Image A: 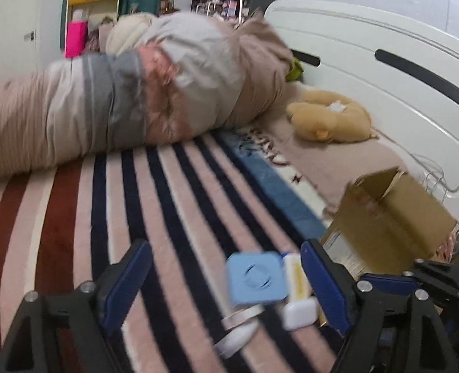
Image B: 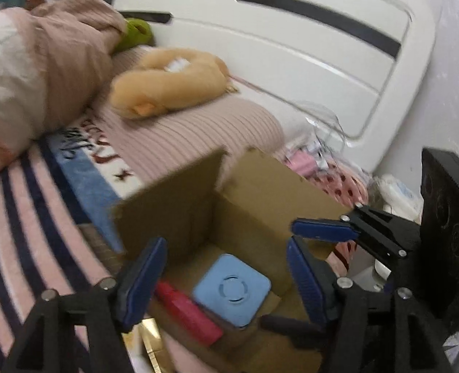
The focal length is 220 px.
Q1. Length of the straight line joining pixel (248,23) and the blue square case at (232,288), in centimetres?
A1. 70.0

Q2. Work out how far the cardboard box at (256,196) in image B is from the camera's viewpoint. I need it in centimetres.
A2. 24.5

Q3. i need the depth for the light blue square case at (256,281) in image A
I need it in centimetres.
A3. 28.7

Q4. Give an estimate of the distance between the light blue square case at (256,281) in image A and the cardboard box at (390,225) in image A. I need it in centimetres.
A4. 18.9

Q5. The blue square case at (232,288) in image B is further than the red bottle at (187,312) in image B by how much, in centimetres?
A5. 3.4

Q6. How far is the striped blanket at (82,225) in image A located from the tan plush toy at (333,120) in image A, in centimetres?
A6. 62.2

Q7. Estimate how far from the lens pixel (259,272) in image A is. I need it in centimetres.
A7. 29.9

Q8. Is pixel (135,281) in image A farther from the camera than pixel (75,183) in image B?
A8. no

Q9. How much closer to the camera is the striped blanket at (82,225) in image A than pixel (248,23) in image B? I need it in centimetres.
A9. 22.2

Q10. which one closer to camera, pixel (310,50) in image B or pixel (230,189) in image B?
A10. pixel (230,189) in image B

